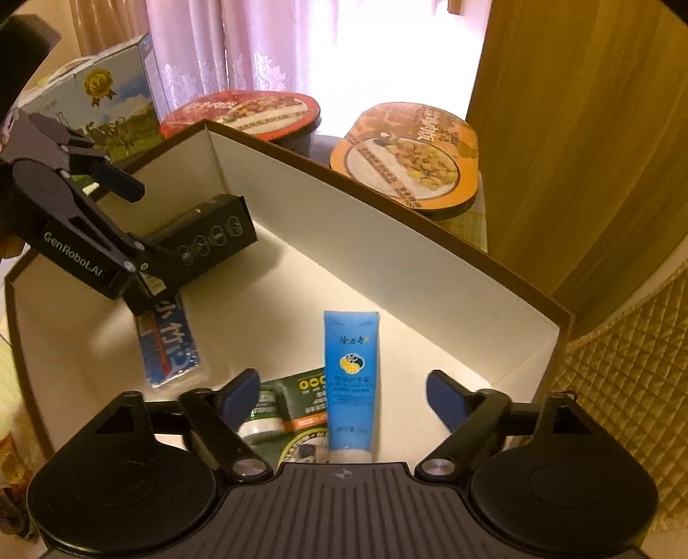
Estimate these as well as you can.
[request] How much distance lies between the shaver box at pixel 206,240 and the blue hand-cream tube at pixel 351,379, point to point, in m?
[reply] 0.159 metres
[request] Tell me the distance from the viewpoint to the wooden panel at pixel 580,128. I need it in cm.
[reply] 30.2 centimetres
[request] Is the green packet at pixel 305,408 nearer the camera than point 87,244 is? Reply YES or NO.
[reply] NO
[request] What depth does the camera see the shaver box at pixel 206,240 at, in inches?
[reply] 9.6 inches
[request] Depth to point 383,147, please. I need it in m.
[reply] 0.269 metres
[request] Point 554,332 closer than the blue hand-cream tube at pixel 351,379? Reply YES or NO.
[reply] YES
